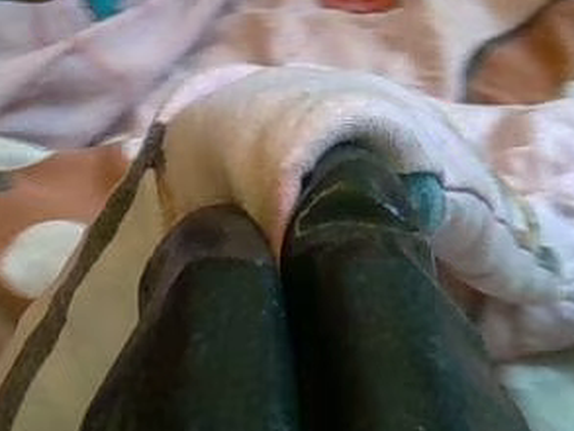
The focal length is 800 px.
Q1. Depth of point (204, 42) from the viewer? Answer in centimeters. Number only.
A1. 51.6

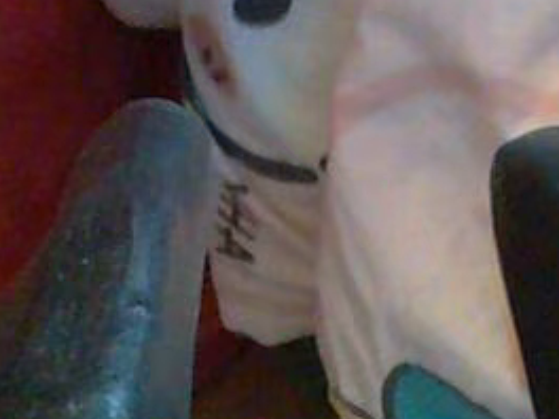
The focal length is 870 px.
Q2. Depth of point (248, 227) from the viewer? Answer in centimeters. Number only.
A2. 35.6

